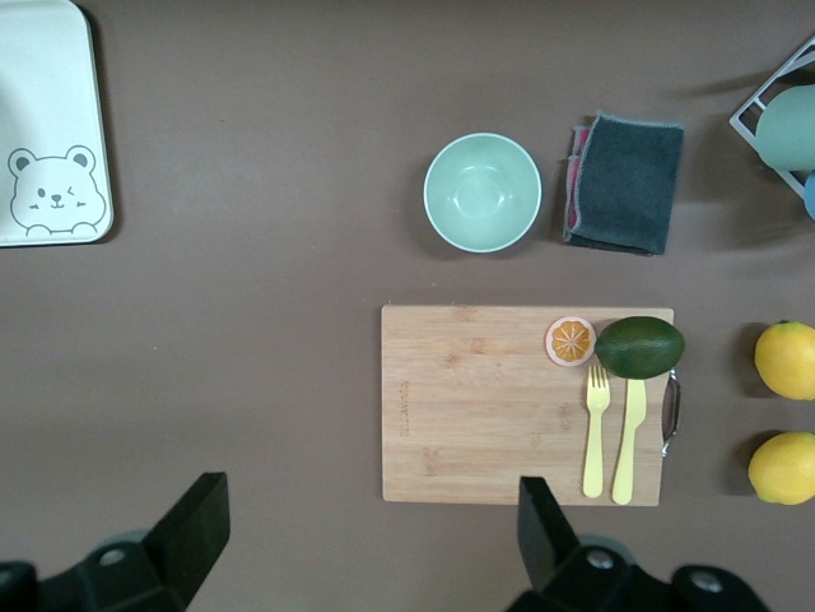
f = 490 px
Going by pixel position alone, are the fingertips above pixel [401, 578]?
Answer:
Yes.
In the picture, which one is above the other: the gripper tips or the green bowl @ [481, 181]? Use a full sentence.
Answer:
The green bowl @ [481, 181] appears above the gripper tips in the picture.
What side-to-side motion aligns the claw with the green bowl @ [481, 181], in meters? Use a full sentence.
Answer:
To line the gripper up with the green bowl @ [481, 181], it needs to move 0.092 meters to the right.
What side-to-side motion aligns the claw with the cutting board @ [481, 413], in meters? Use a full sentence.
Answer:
To line the gripper up with the cutting board @ [481, 413], it needs to move 0.097 meters to the right.
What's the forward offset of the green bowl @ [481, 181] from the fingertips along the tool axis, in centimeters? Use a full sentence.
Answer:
The forward offset of the green bowl @ [481, 181] from the gripper's fingertips along the approach axis is 39.3 centimeters.
